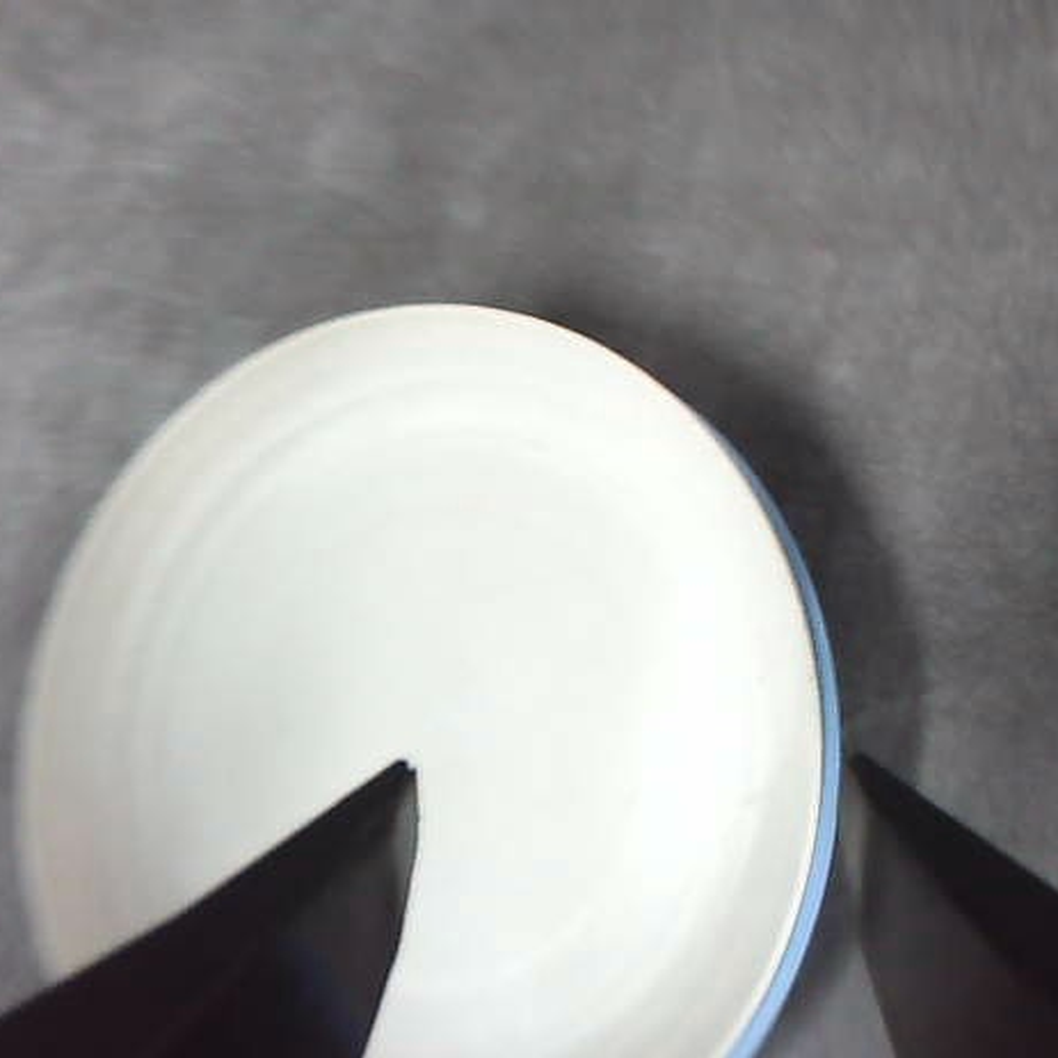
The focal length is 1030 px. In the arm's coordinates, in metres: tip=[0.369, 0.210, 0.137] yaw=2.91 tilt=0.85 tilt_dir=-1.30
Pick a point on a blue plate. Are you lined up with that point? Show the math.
Blue plate: at (816, 688)
Where the gripper would land if lowered straight down: (874, 846)
Gap right in the image ≈ -0.001 m
Gap up in the image ≈ 0.027 m
Image right, in the arm's axes = (cos(yaw), sin(yaw)) = (cos(2.91), sin(2.91)) = (-0.973, 0.230)
Image up, in the arm's axes = (-sin(yaw), cos(yaw)) = (-0.230, -0.973)
Move = gap right × image right + gap up × image up = -0.001 × (-0.973, 0.230) + 0.027 × (-0.230, -0.973) = (-0.005, -0.027) m
Target = tip + move = (0.369, 0.210) + (-0.005, -0.027) = (0.364, 0.183) m
Distance to move = √((-0.005)² + (-0.027)²) = 0.027 m
Lined up (within 0.02 m)? 0.027 ≥ 0.02, so no
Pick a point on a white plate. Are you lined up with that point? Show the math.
White plate: at (449, 663)
Where the gripper would land if lowered straight down: (874, 846)
Gap right in the image ≈ -0.100 m
Gap up in the image ≈ 0.045 m
Image right, in the arm's axes = (cos(yaw), sin(yaw)) = (cos(2.91), sin(2.91)) = (-0.973, 0.230)
Image up, in the arm's axes = (-sin(yaw), cos(yaw)) = (-0.230, -0.973)
Move = gap right × image right + gap up × image up = -0.100 × (-0.973, 0.230) + 0.045 × (-0.230, -0.973) = (0.087, -0.067) m
Target = tip + move = (0.369, 0.210) + (0.087, -0.067) = (0.456, 0.143) m
Distance to move = √(0.087² + (-0.067)²) = 0.110 m
Lined up (within 0.02 m)? 0.110 ≥ 0.02, so no
